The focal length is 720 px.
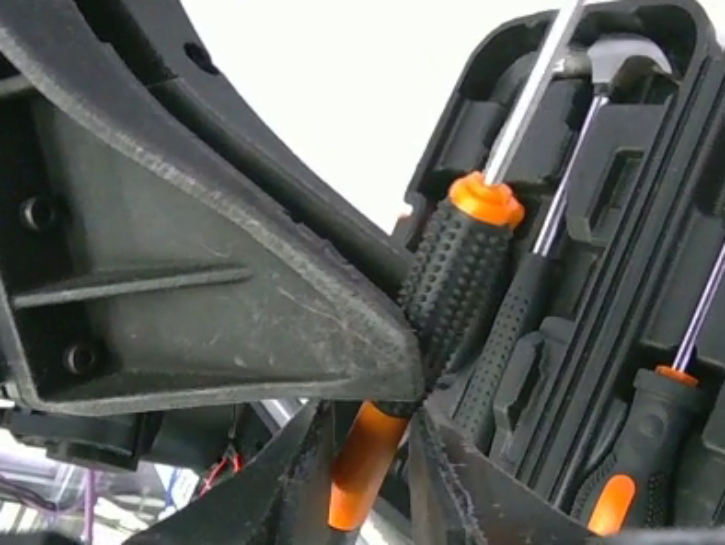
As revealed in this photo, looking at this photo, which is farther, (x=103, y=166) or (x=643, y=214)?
(x=643, y=214)

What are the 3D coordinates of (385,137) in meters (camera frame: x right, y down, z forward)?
(0.015, -0.089, 0.484)

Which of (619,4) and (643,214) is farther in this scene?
(619,4)

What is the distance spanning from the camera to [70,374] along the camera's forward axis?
14.4 centimetres

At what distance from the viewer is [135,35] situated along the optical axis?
0.143 metres

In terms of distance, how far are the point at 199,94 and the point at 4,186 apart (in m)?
0.040

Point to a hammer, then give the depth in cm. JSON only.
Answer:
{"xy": [617, 57], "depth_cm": 31.5}

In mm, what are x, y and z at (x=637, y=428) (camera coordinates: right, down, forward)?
(95, 54, 243)

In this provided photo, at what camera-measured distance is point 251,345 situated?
0.431 ft

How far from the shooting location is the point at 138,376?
144 mm

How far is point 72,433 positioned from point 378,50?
330mm

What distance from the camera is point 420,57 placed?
48.2 cm

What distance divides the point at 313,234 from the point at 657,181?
0.627 ft

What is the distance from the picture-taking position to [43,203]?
139mm

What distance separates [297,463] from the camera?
106 millimetres

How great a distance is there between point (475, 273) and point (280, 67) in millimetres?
573

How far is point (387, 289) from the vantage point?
13.0cm
